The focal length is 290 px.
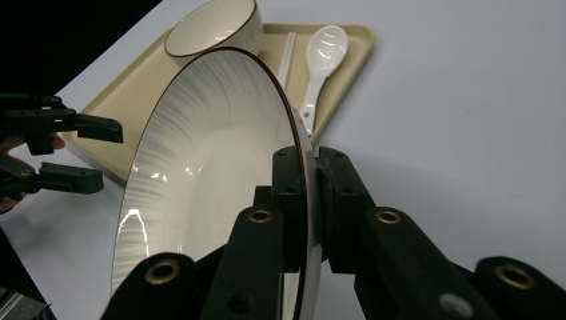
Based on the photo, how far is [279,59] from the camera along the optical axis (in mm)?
361

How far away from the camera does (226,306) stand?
4.8 cm

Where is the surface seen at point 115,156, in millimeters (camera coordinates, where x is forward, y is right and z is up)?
(378, -219, 4)

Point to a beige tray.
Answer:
(114, 100)

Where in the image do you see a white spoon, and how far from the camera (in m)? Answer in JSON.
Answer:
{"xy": [323, 56], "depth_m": 0.321}

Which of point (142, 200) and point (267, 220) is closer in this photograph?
point (267, 220)

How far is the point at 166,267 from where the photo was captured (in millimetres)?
60

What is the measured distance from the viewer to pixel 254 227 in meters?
0.069

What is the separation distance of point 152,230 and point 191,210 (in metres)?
0.032

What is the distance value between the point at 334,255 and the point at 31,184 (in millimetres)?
304

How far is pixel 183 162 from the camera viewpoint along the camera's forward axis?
0.221 meters

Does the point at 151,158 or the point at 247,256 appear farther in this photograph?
the point at 151,158

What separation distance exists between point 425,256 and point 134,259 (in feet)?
0.677

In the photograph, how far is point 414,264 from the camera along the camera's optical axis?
2.20 inches

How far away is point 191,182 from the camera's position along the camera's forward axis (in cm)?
21.9

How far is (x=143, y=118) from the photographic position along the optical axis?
401 millimetres

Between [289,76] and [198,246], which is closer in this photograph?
[198,246]

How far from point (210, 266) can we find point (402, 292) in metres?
0.041

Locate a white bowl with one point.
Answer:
(210, 31)

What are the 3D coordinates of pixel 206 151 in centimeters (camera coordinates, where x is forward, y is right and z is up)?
(21.4, -5.6, 0.6)
